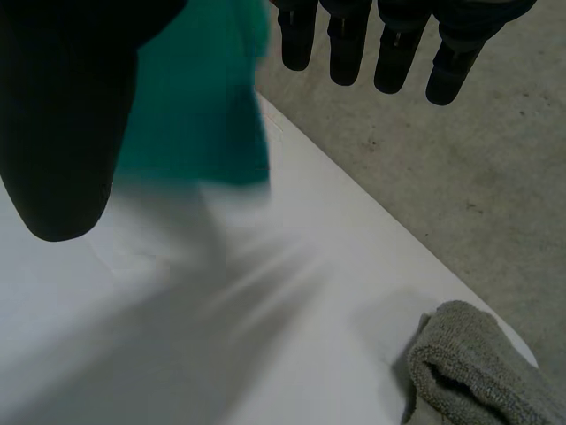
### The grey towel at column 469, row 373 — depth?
~24.9 centimeters.

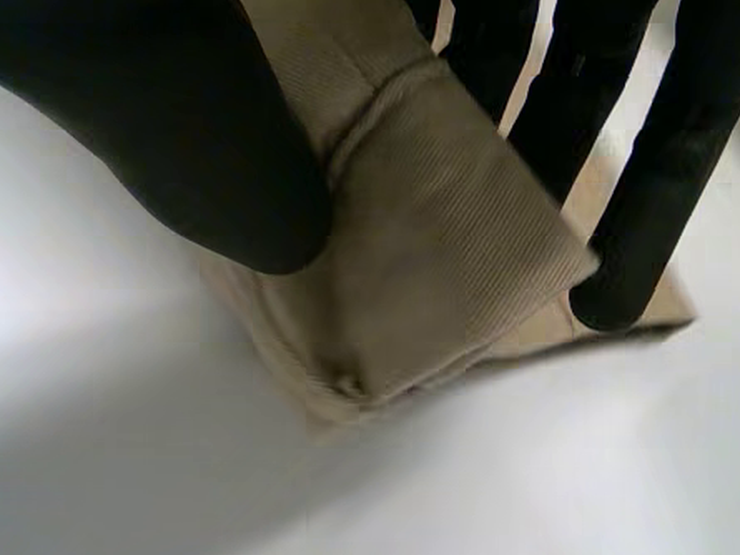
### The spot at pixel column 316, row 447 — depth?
~21.8 centimeters.

